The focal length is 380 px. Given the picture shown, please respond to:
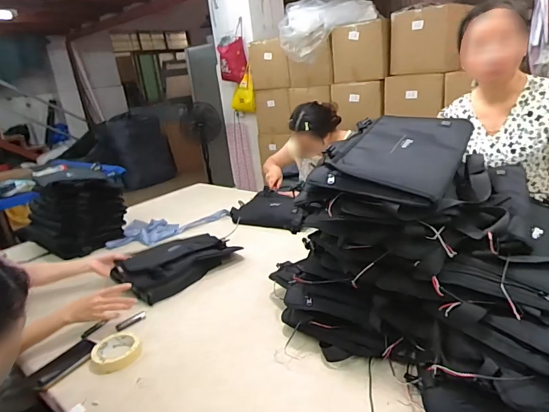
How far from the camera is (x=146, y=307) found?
0.97 metres

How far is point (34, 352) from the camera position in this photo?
2.736 ft

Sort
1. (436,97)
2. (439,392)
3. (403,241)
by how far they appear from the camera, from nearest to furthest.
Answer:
(439,392), (403,241), (436,97)

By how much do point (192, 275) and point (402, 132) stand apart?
0.68 meters

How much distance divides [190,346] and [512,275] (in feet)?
1.93

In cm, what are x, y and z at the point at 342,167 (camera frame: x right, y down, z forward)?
(12.8, -7.2, 71.7)

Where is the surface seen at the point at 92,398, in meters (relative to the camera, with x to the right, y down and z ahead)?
(-0.347, 0.368, 0.731)

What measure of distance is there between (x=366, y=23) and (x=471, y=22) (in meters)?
1.67

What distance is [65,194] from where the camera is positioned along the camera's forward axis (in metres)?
1.25

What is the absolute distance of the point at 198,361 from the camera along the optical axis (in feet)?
2.36

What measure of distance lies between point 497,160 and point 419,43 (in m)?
1.59

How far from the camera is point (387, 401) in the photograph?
672 millimetres

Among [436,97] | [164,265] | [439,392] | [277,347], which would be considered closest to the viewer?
[439,392]

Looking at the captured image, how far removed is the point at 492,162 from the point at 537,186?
15.2 cm

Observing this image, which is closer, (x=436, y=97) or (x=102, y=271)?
(x=102, y=271)

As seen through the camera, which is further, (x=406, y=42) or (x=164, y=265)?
(x=406, y=42)

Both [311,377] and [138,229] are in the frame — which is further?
[138,229]

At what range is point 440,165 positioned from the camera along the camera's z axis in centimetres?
69.8

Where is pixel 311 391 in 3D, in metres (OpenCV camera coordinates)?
(0.070, 0.347, 0.717)

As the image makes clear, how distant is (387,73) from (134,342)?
2.32m

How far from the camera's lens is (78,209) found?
130.7 cm

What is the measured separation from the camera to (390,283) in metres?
0.72

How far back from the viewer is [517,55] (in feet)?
3.31
